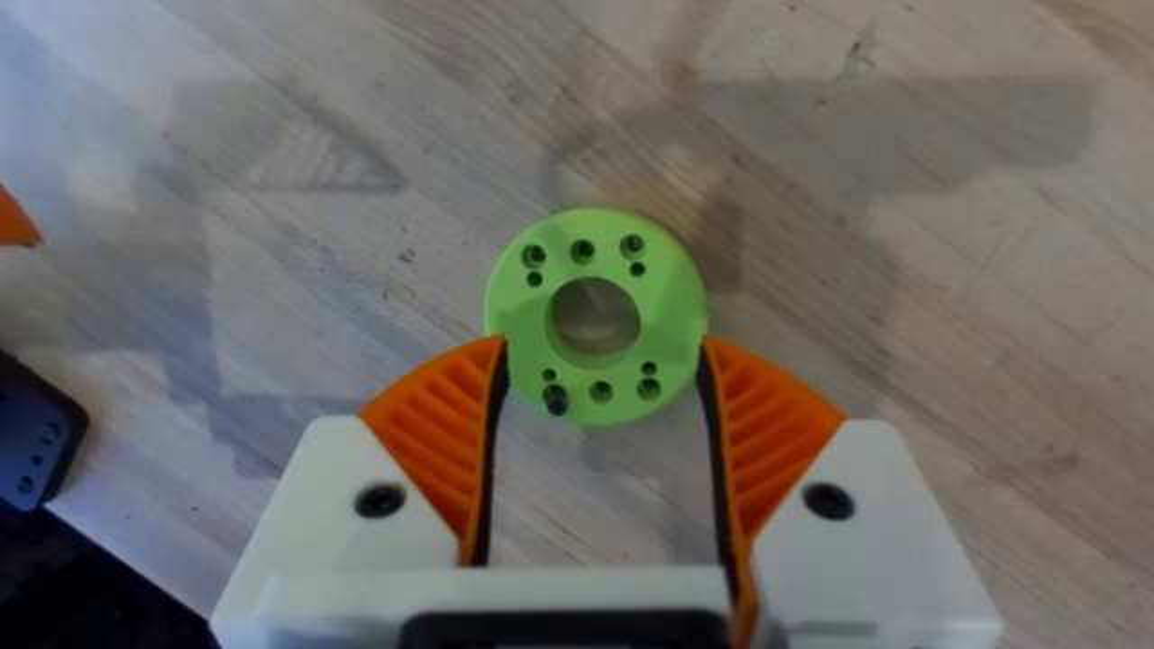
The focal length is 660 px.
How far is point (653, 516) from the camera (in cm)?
29.7
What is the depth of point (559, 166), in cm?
26.3
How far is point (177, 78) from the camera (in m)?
0.279
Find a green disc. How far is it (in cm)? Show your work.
Pixel: (599, 372)
Endpoints: (552, 215), (645, 414)
Apparent span = √((645 - 552)² + (414 - 215)²) = 220 px
Real span ≈ 8.7 cm
Depth = focal length · real span / apparent span = 660 · 8.7 / 220 = 26.1 cm
